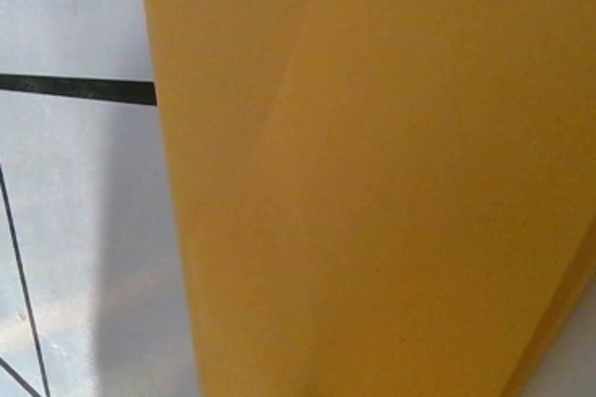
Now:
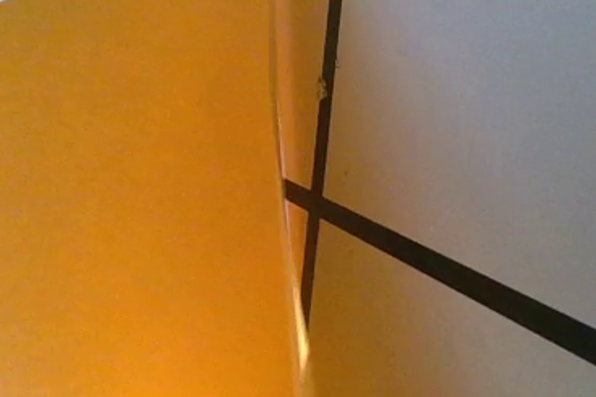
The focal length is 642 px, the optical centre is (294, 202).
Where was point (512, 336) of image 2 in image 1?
[58, 104]
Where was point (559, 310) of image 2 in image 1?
[64, 76]
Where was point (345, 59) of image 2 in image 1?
out of view
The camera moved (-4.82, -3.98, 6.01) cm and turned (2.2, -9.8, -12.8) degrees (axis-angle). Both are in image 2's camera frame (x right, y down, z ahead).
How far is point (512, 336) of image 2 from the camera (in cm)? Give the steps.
Same point in image 1: (58, 104)
Lens distortion: small
With the camera's turn undone = (58, 104) rotated by (-2.2, 9.8, 12.8) degrees = (200, 97)
Disparity in x = 200 − 512 = -312 px
Pixels from centre = 200 − 294 = -94 px
Depth = (focal length × move right − pixels from centre × move ahead) / disparity = (642 × (-4.82) − (-94) × 6.01) / (-312) = (-3094.44 − (-564.94)) / (-312) = -2529.5 / (-312) = 8.1 cm
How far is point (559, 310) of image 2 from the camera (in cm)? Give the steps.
Same point in image 1: (64, 76)
Lens distortion: small
With the camera's turn undone = (64, 76) rotated by (-2.2, 9.8, 12.8) degrees = (211, 72)
Disparity in x = 211 − 559 = -348 px
Pixels from centre = 211 − 294 = -83 px
Depth = (focal length × move right − pixels from centre × move ahead) / disparity = (642 × (-4.82) − (-83) × 6.01) / (-348) = (-3094.44 − (-498.83)) / (-348) = -2595.61 / (-348) = 7.5 cm
